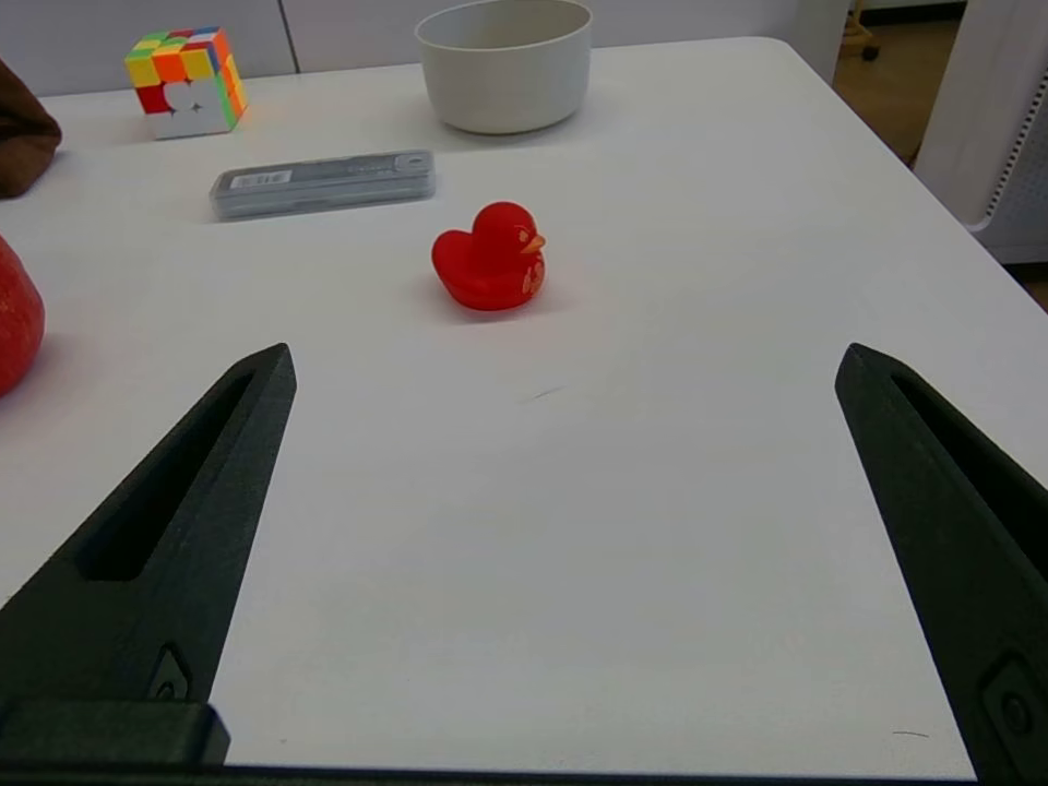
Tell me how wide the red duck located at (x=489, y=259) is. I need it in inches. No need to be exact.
I'd say 2 inches.

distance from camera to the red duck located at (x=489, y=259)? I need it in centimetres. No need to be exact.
Looks like 30 centimetres.

